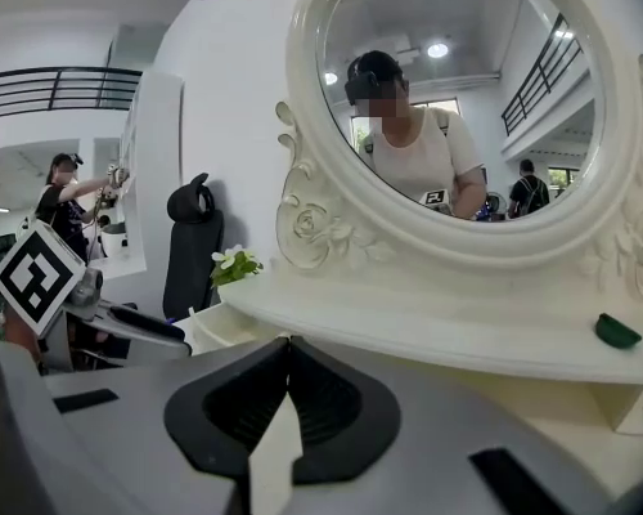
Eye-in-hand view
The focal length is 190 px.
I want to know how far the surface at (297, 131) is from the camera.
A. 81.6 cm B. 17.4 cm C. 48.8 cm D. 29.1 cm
D
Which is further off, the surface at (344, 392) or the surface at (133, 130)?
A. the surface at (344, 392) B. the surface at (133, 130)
B
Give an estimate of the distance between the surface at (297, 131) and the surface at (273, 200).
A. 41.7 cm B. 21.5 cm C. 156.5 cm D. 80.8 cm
B
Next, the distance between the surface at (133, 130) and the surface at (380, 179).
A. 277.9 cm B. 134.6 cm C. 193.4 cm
B
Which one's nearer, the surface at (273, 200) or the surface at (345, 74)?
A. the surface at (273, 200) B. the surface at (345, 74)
B
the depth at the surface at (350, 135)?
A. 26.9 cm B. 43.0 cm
A
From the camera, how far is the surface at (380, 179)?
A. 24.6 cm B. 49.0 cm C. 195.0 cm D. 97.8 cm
A
